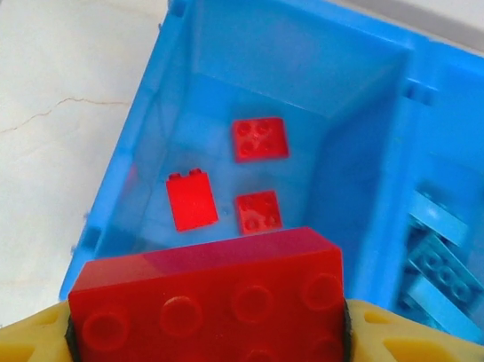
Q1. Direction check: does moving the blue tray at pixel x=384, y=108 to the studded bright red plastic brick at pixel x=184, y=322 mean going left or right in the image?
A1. left

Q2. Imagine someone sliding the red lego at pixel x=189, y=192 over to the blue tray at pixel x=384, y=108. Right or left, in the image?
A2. right

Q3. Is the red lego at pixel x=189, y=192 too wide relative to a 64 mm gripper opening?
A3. no

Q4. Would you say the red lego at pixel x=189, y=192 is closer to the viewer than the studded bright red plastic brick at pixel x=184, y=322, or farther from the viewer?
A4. farther

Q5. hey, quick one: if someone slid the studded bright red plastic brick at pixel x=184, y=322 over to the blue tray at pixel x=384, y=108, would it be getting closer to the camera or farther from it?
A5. farther

